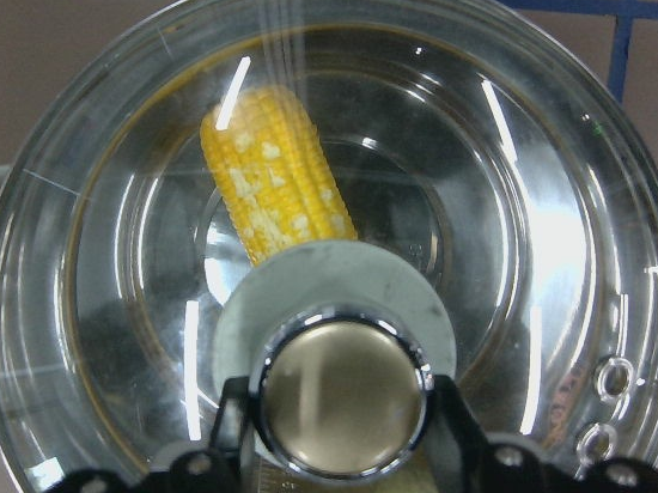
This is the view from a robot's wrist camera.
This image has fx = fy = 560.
How far past the fingertips, in the pointing direction, is the lid (millimetres)? Just the number.
96

Does the end effector need a leftward or rightward shift to align with the corn?
left

How much further along its pointing direction must the tool tip go to reach the level of the corn (millimetres)? Just the number.
74

